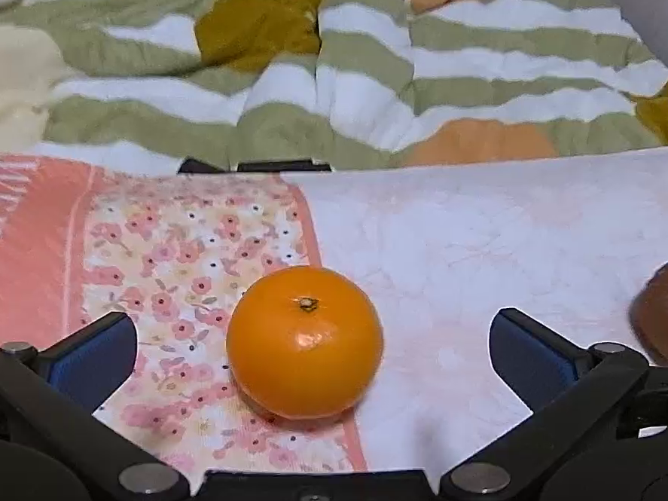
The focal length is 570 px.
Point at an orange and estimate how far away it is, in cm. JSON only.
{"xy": [306, 341], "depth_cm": 18.8}
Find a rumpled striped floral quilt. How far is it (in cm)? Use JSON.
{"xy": [167, 26], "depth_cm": 63.7}
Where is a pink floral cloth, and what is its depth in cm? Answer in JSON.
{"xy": [468, 236], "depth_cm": 28.6}
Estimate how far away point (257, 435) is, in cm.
20.4
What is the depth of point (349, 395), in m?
0.197
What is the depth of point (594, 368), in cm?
9.3
